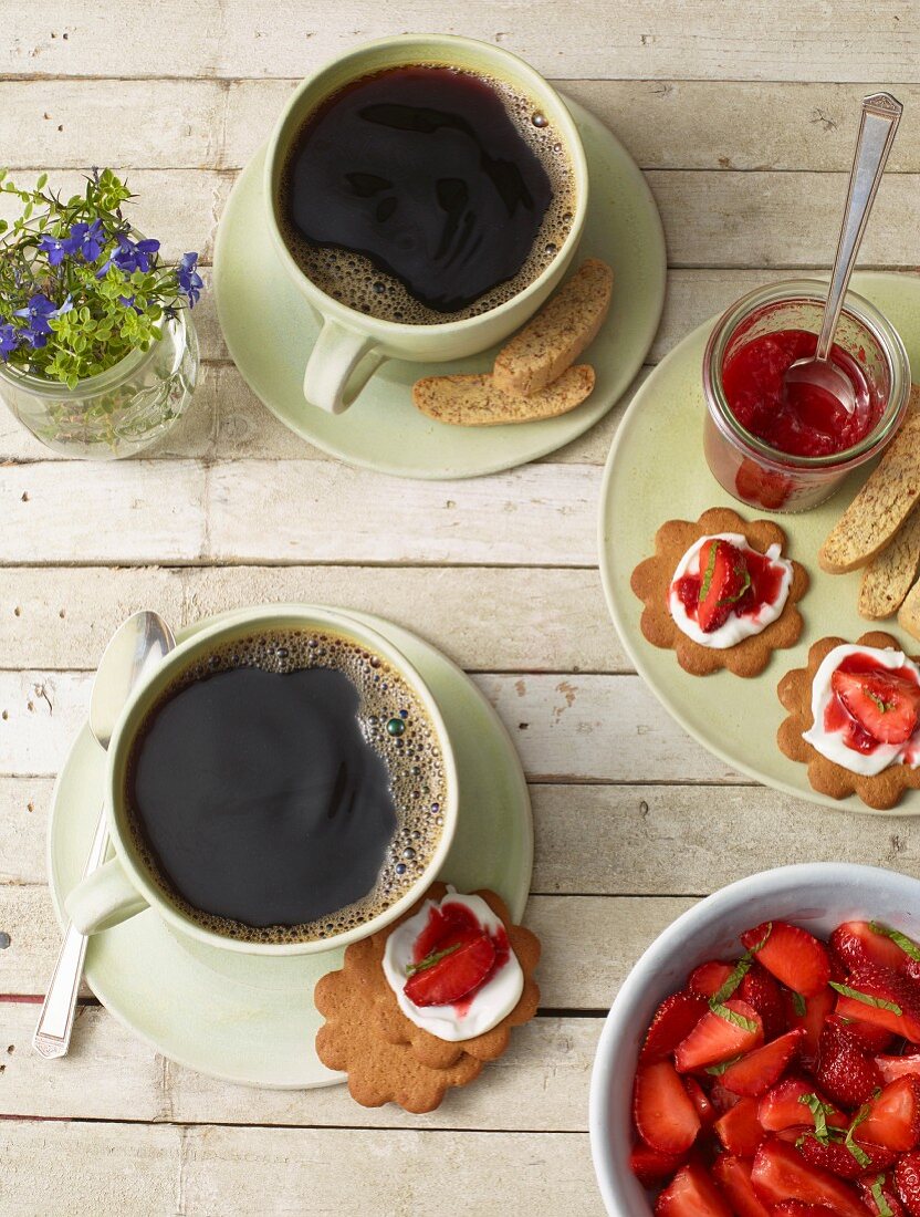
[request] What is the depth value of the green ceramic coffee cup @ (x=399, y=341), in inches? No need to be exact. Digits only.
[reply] 21
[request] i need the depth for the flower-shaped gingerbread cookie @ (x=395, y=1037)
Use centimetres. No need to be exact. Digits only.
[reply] 54
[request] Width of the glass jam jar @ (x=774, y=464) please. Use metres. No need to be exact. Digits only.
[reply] 0.06
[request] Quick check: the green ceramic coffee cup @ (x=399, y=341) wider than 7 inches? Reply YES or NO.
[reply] NO
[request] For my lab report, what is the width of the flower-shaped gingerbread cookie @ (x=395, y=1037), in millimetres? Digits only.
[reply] 54
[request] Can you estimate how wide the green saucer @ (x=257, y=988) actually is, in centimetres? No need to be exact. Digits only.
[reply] 17
